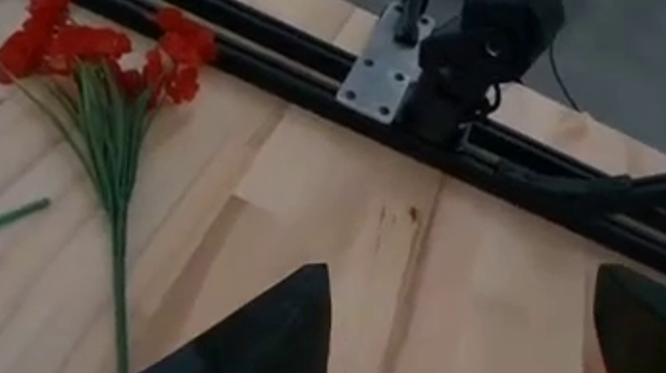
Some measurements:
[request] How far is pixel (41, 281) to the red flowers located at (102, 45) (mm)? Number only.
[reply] 171
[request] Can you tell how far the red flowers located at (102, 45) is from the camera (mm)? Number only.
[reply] 450
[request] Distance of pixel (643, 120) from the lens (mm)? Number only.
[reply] 2284
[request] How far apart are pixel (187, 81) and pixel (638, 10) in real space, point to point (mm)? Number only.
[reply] 3050
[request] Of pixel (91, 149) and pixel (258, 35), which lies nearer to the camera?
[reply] pixel (91, 149)
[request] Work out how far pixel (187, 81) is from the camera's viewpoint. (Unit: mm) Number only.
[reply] 482
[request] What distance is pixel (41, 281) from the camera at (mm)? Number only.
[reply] 369
